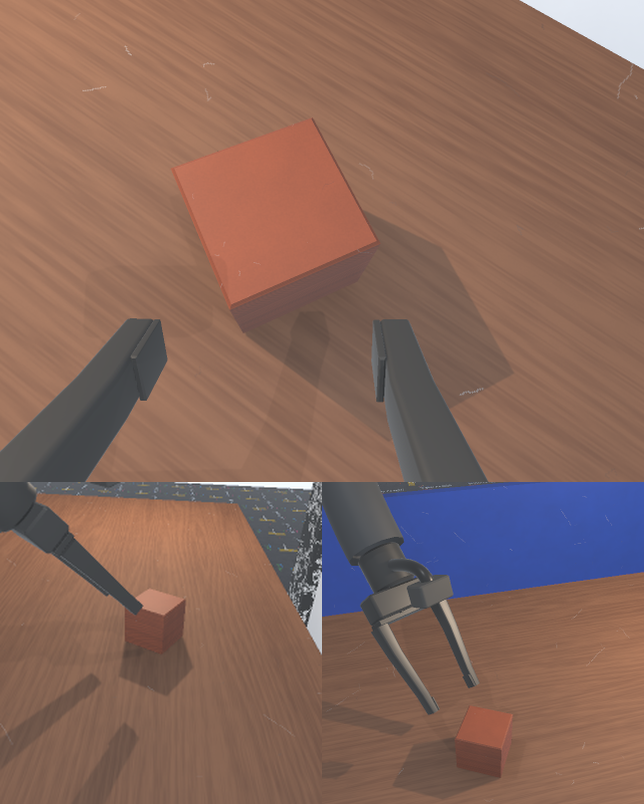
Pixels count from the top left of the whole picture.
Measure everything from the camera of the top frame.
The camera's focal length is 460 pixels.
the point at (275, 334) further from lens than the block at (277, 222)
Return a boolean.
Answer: true
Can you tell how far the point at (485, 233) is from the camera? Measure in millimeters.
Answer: 223 millimeters
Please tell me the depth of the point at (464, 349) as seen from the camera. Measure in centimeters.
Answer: 20.3 centimeters
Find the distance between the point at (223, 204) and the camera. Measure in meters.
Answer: 0.157 meters
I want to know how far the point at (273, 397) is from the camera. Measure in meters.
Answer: 0.190 meters
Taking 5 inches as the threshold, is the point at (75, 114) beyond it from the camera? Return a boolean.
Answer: true
